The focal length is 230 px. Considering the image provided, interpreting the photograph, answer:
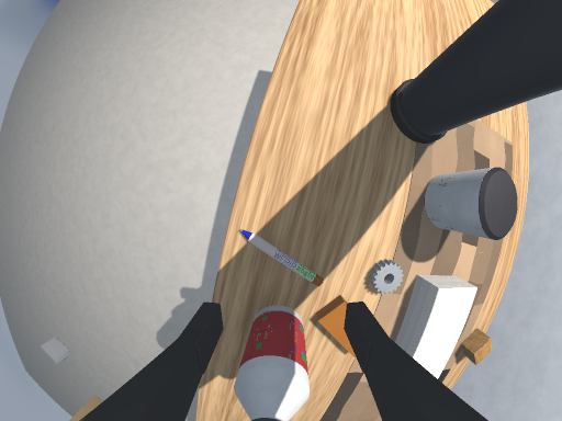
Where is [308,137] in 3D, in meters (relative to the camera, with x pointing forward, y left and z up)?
(0.261, -0.034, 0.088)

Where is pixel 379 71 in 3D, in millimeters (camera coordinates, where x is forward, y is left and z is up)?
(252, -136, 192)

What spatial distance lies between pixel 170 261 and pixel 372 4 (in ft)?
4.507

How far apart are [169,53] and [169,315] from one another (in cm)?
169.3

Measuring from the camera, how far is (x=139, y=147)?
3.751ft

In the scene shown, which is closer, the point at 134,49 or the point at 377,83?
the point at 377,83

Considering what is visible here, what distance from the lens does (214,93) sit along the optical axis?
1.111 m

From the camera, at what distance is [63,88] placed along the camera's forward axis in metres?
1.145

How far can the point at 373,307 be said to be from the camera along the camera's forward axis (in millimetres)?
270

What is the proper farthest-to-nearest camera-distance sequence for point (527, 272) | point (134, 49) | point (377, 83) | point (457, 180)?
point (134, 49) > point (527, 272) > point (377, 83) > point (457, 180)

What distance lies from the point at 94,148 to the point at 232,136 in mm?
1041

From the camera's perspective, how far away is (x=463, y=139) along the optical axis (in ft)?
0.820

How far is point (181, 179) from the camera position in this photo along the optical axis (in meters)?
1.143

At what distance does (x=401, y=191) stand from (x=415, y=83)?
13.5cm

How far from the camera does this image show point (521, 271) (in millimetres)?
390

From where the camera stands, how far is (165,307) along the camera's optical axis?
1.192m

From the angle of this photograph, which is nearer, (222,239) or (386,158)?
(386,158)
